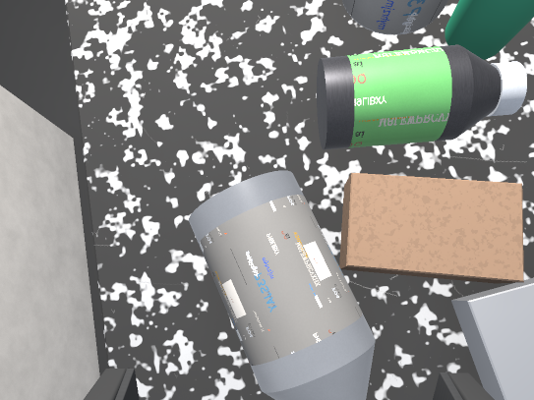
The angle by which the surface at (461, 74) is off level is 5°.
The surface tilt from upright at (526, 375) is 90°.
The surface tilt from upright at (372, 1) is 0°.
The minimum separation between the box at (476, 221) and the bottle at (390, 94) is 0.7 inches.
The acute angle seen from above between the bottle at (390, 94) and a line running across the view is 3°.
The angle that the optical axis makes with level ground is 77°.
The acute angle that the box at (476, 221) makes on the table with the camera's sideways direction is 5°.
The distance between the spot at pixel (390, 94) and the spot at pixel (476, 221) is 3.3 inches.
